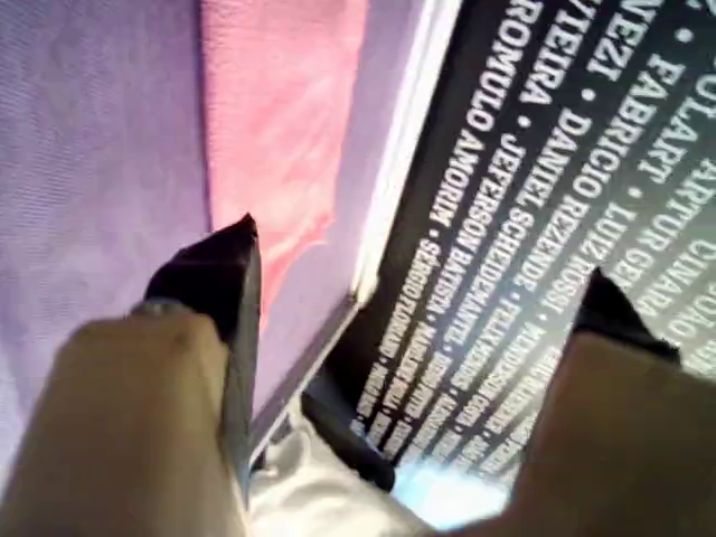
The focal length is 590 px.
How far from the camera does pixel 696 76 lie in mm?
482

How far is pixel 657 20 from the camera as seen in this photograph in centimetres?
47.3

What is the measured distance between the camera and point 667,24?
0.470 metres
